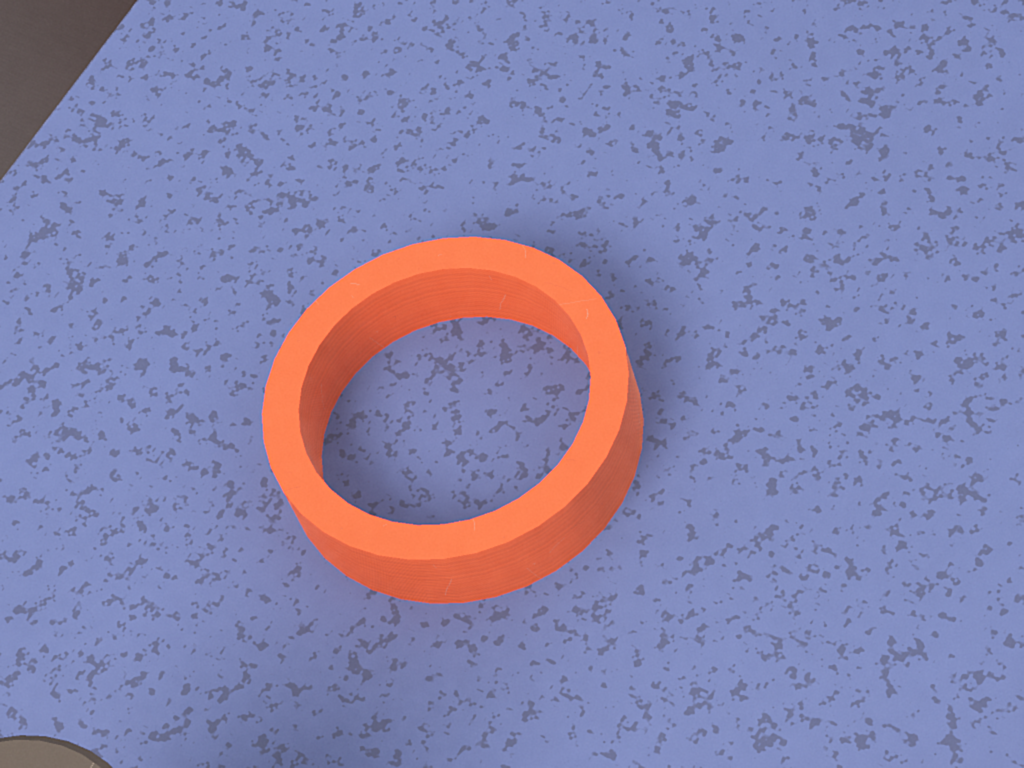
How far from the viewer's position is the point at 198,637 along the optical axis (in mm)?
778

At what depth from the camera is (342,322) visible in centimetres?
79.3

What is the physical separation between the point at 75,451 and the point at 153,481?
0.025 metres

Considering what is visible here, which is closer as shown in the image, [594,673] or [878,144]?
[594,673]

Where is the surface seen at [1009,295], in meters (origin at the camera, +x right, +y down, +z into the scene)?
(0.128, -0.023, 0.784)

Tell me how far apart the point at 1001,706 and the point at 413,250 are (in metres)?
0.195

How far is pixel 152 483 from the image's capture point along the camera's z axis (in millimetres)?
805

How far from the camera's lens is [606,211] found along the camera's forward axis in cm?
82.2

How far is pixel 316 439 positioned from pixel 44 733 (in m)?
0.103

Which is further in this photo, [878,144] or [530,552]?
[878,144]

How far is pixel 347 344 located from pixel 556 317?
0.184 ft

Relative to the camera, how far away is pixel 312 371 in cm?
78.9

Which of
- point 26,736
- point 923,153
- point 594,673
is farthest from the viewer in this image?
point 923,153

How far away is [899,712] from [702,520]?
0.241 feet

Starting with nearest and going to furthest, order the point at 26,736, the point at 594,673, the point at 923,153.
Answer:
the point at 26,736 → the point at 594,673 → the point at 923,153

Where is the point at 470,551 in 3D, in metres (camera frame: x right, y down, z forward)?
(-0.010, 0.041, 0.748)

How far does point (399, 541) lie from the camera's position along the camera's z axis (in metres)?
0.753

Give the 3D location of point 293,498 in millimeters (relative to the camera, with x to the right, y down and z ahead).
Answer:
(-55, 29, 766)

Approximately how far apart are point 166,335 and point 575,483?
0.139 meters

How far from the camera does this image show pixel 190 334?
82.8 cm

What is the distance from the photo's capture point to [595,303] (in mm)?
778

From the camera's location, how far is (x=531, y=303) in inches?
31.33

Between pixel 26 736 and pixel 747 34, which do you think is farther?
pixel 747 34
